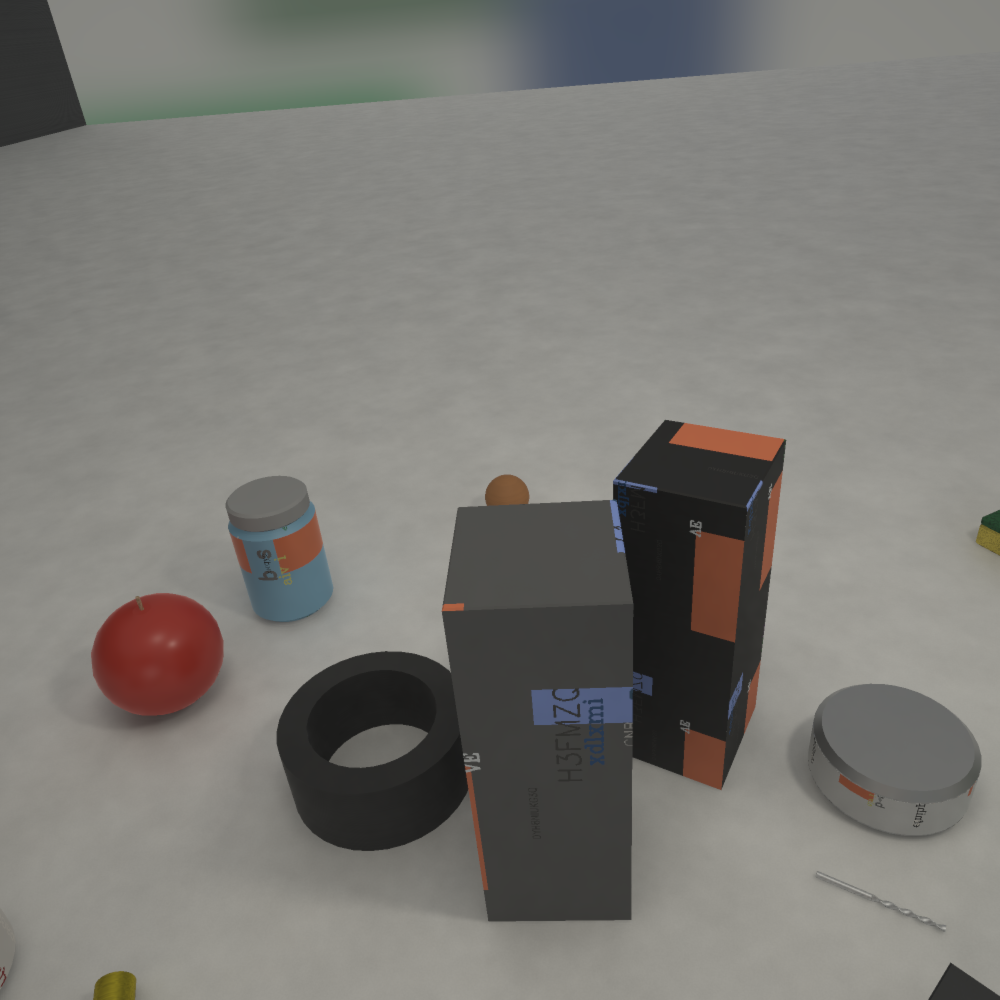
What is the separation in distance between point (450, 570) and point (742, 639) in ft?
0.601

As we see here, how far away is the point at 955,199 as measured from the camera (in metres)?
1.587

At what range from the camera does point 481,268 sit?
1.440 metres

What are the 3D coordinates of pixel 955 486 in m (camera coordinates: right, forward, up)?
(0.404, 0.720, 0.012)

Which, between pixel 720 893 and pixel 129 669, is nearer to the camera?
pixel 720 893

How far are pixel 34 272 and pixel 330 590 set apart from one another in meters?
1.437

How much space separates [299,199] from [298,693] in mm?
1925

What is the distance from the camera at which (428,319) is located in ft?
4.020

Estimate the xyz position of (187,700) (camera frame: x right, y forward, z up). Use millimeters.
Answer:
(-207, 537, -133)

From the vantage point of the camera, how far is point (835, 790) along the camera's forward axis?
444 mm

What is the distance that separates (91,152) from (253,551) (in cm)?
357.8

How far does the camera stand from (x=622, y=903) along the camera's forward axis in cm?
39.9

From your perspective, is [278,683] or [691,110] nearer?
[278,683]

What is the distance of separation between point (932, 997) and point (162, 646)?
17.55 inches

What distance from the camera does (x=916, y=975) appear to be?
37.4 cm

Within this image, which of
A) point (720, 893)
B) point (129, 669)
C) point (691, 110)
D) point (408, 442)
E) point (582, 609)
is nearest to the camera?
point (582, 609)

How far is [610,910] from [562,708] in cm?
14.2

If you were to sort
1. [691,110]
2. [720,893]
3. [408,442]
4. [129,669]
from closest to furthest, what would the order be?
[720,893] → [129,669] → [408,442] → [691,110]

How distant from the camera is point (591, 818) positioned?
1.203 feet

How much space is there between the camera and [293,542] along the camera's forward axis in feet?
1.952

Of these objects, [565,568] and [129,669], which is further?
[129,669]

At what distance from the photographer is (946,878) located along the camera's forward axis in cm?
41.3

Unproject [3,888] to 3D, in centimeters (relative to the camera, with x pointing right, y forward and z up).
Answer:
(-27.6, 45.1, -21.6)
